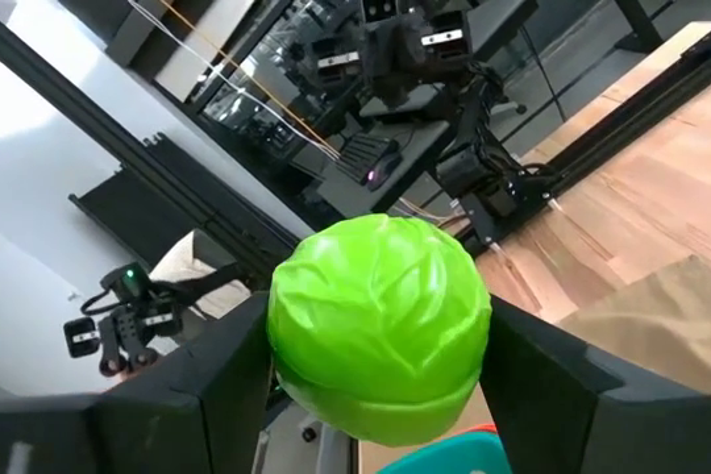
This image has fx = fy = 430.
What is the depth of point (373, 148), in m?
1.31
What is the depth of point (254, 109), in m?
3.67
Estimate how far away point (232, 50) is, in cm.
343.7
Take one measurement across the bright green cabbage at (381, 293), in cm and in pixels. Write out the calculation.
Real size: about 4.7 cm
Edge pixels: (361, 438), (393, 215)
Size in the image = sqrt((393 - 361)^2 + (438 - 215)^2) = 225 px
